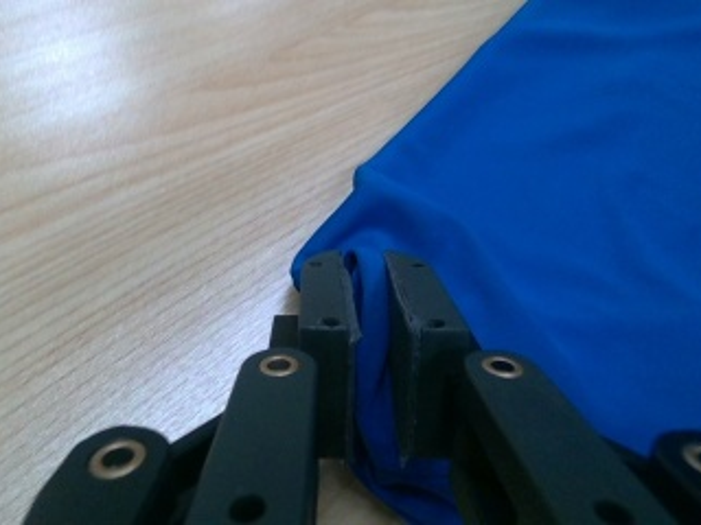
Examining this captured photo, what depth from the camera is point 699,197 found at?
0.554 ft

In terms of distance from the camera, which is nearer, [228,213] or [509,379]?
[509,379]

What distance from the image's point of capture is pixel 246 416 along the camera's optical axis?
6.1cm

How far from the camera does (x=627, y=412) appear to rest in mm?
101

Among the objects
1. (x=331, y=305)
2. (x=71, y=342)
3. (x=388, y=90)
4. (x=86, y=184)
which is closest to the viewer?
(x=331, y=305)

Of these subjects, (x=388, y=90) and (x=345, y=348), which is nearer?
(x=345, y=348)

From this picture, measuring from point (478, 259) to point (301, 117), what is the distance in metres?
0.079

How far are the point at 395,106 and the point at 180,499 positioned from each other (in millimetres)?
146

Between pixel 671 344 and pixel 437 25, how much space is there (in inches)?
6.08

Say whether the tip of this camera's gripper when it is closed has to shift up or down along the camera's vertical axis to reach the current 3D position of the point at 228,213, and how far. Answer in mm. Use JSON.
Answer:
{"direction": "up", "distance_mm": 22}

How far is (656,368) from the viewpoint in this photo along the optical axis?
10.9 centimetres

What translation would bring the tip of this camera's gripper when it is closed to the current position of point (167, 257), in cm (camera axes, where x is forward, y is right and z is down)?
(1.0, -5.1, -0.9)

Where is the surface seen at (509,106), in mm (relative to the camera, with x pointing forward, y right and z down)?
(180, 59, -58)

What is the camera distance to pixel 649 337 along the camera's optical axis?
116mm

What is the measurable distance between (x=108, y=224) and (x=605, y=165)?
16.3 centimetres

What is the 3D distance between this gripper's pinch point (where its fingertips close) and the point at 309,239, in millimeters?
21

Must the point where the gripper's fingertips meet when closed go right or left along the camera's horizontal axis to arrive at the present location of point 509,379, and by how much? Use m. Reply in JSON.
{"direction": "right", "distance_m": 0.020}

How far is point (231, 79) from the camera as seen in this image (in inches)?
6.47

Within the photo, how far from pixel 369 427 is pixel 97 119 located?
0.126m

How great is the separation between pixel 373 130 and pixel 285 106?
31 millimetres

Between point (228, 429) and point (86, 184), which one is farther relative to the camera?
point (86, 184)

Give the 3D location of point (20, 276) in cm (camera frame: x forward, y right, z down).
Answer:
(11.3, -8.2, 0.4)

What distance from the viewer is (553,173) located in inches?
6.48

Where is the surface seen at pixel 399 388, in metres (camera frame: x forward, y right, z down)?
(0.083, 0.008, 0.022)

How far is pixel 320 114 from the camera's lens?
16.2cm

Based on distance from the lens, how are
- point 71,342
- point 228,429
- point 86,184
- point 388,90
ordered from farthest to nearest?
point 388,90, point 86,184, point 71,342, point 228,429

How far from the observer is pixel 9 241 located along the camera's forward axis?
11.7 centimetres
